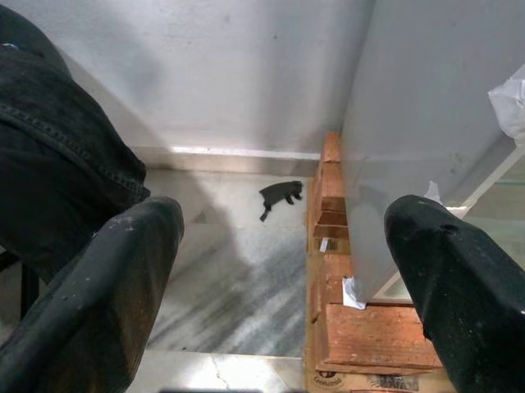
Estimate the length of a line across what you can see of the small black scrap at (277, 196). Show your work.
True size ≈ 13.0 cm
Edges: (263, 205), (301, 182)
Apparent size = sqrt((301 - 263)^2 + (205 - 182)^2) = 44 px
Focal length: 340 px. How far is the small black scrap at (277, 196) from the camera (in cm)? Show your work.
Depth = focal length * true size / apparent size = 340 * 13.0 / 44 = 100.5 cm
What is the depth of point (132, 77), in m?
0.75
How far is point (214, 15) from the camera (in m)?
0.63
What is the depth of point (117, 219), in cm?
7.4
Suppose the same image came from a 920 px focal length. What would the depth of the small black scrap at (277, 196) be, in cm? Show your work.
Depth = focal length * true size / apparent size = 920 * 13.0 / 44 = 271.8 cm
